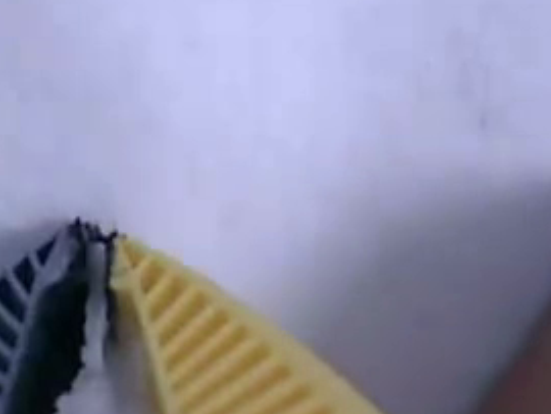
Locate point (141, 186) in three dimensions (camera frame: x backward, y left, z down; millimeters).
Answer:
(-141, 20, -3)

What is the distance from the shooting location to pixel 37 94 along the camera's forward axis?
0.134 meters

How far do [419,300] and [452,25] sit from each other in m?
0.045

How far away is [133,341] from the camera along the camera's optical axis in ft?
0.384

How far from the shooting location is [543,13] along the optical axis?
0.150m

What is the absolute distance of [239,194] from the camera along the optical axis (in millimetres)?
145

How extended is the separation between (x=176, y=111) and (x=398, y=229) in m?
0.041

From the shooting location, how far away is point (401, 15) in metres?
0.144

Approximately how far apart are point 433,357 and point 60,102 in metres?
0.074

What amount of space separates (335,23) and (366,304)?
0.046m

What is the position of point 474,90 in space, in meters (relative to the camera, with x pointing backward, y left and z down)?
(-0.150, -0.031, -0.019)

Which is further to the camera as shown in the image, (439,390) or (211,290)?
(439,390)

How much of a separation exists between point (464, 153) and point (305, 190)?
2.6 cm

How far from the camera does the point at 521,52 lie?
0.494 feet

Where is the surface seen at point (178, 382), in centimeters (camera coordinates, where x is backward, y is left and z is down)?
(-10.5, 1.1, 1.9)

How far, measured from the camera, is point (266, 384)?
0.104 meters

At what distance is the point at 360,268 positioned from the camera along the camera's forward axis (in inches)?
6.01

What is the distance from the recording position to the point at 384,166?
15.0cm
